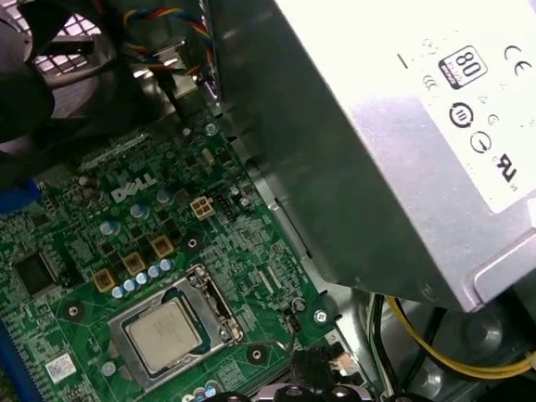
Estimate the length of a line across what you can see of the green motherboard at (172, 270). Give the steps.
Physical span ≈ 15.9 cm
Endpoints: (17, 347), (274, 220)
Apparent span = √((274 − 17)² + (347 − 220)²) = 287 px
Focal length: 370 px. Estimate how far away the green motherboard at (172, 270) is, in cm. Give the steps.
Distance = focal length × physical span ÷ apparent span = 370 × 15.9 ÷ 287 = 20.5 cm
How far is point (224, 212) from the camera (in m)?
0.221
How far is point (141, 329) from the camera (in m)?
0.203
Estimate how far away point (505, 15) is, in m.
0.096
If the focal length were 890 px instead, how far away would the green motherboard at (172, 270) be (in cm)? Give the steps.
Distance = focal length × physical span ÷ apparent span = 890 × 15.9 ÷ 287 = 49.3 cm
